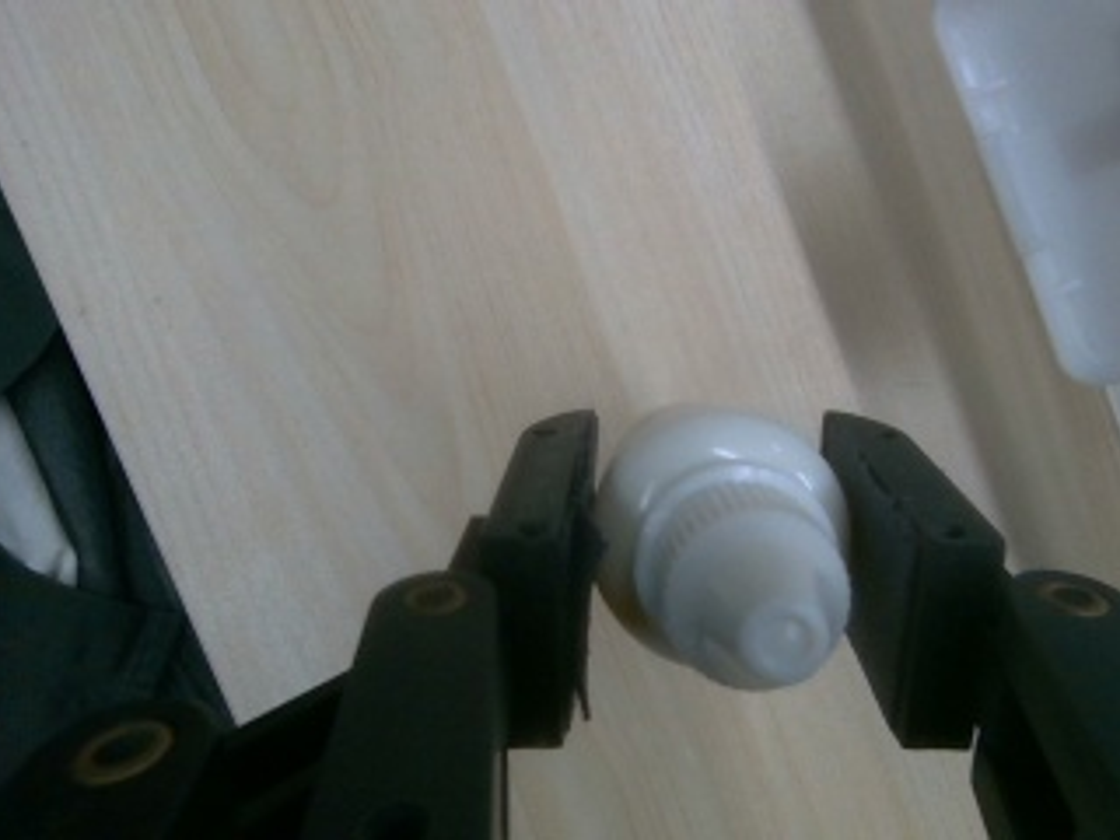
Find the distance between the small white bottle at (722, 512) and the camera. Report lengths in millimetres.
The camera is 78 millimetres from the small white bottle at (722, 512).
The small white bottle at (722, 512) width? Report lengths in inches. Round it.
Probably around 1 inch.
